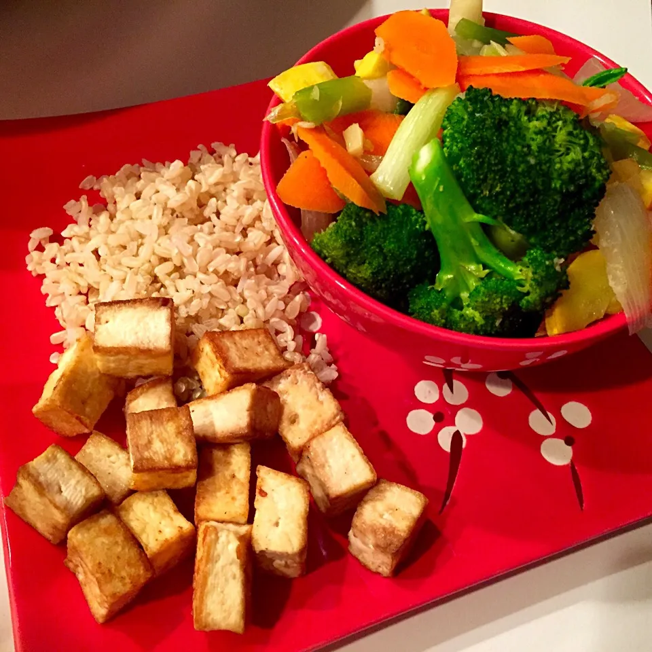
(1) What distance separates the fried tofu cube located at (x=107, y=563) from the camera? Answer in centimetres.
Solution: 28.9 cm
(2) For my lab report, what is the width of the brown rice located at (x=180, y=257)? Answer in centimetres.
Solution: 8.6 cm
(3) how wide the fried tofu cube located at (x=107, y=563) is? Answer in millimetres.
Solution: 22 mm
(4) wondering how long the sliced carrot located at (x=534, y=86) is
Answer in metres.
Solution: 0.044 m
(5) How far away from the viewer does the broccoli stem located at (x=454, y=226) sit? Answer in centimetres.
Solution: 29.4 cm
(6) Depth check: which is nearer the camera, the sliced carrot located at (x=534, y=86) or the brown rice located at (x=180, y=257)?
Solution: The sliced carrot
